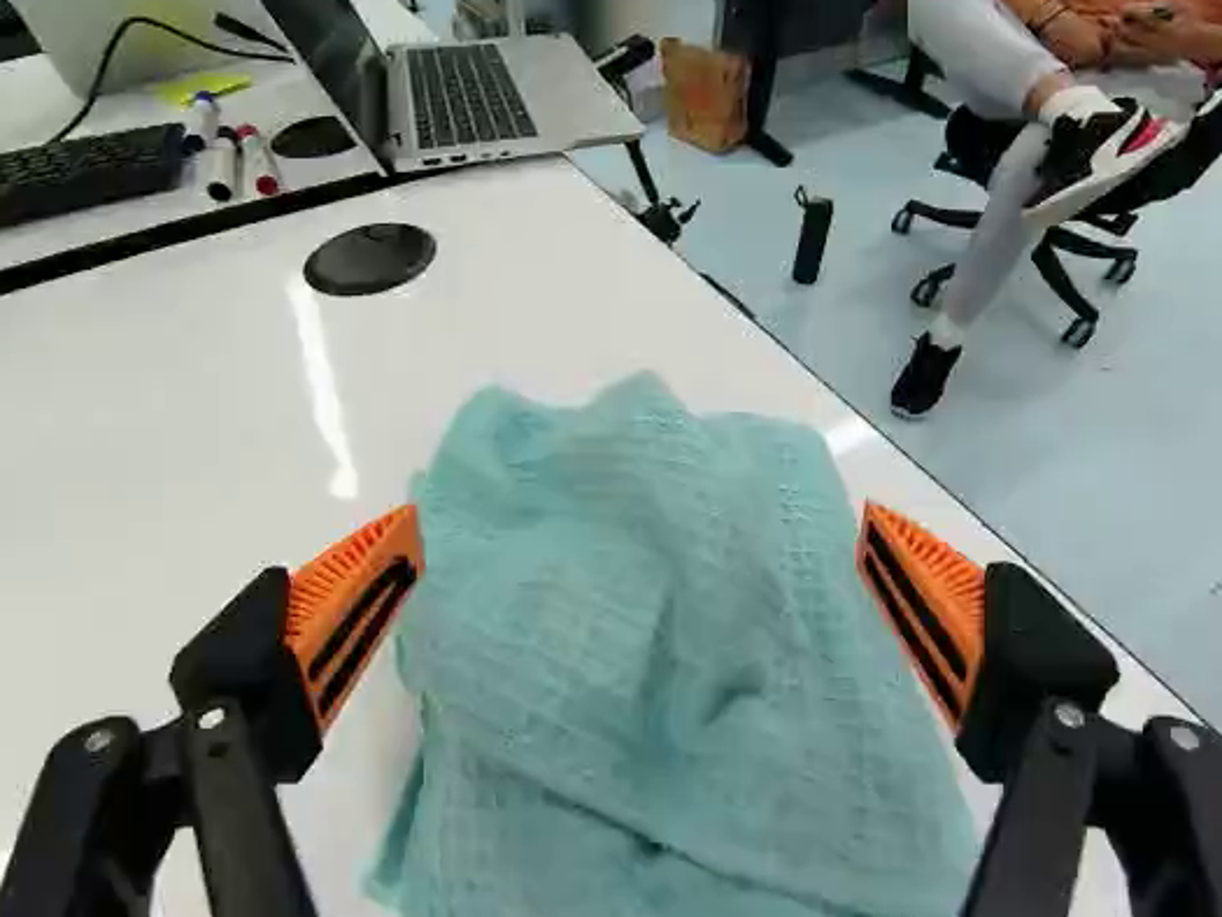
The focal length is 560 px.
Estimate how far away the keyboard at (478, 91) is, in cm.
54.9
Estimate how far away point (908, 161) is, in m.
2.195
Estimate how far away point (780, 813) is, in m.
0.154
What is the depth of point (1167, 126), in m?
0.910
